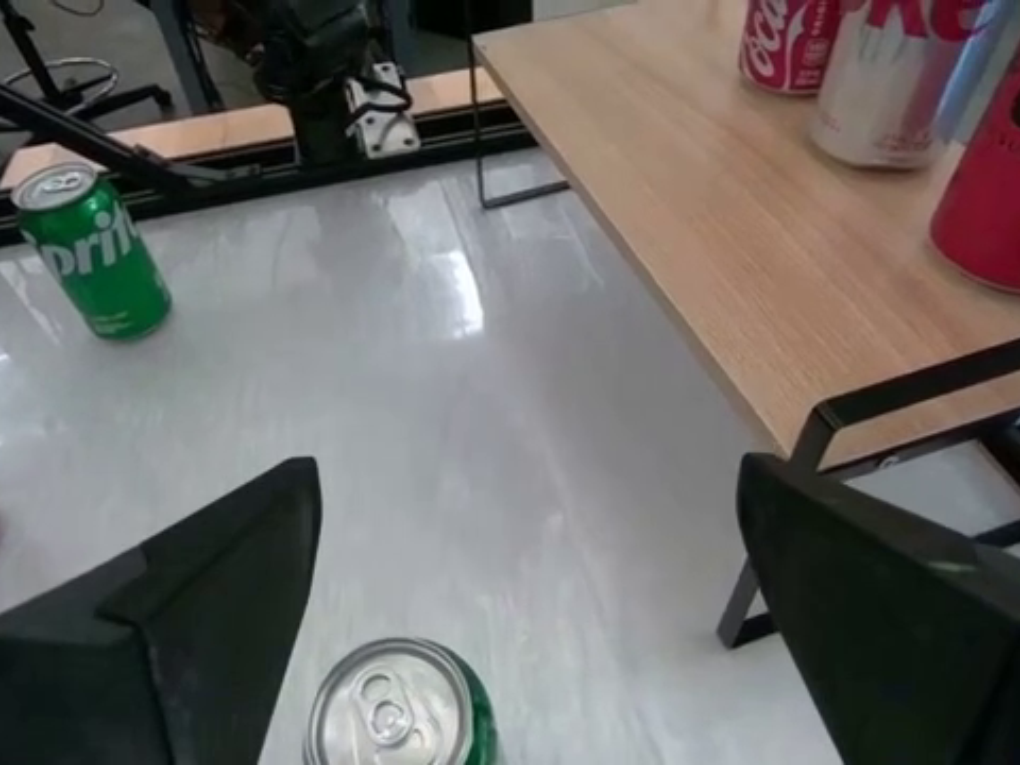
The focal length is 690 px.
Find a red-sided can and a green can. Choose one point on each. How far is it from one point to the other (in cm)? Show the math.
Red-sided can: pixel (783, 41), depth ≈ 38.9 cm
Green can: pixel (79, 232), depth ≈ 46.4 cm
Difference in the image plane ≈ 45.2 cm
Depth difference = 46.4 - 38.9 = 7.5 cm
Distance = √(difference in the image plane² + depth difference²) = √(45.2² + 7.5²) = 45.8 cm
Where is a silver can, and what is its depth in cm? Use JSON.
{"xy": [897, 75], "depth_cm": 31.4}
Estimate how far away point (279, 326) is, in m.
0.54
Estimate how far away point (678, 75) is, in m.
0.45
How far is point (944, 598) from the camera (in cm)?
6.6
